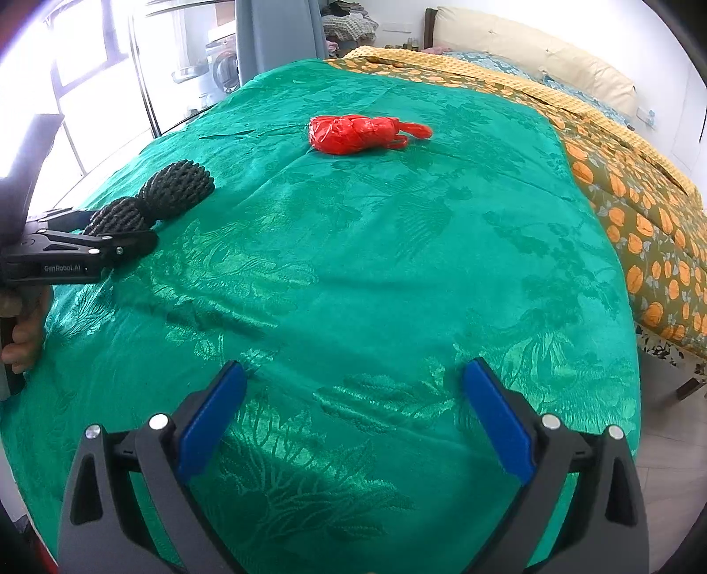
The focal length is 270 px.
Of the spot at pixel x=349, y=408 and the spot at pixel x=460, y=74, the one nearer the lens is the spot at pixel x=349, y=408.
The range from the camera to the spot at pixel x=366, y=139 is 22.4 centimetres.
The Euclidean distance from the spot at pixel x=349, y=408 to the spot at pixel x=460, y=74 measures 107.0 centimetres.
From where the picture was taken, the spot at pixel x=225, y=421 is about 8.5 centimetres away.
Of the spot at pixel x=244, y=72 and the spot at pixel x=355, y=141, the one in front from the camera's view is the spot at pixel x=355, y=141.
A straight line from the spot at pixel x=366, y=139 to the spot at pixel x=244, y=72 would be 164.9 centimetres long.
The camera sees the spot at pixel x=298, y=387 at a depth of 10.6 centimetres.
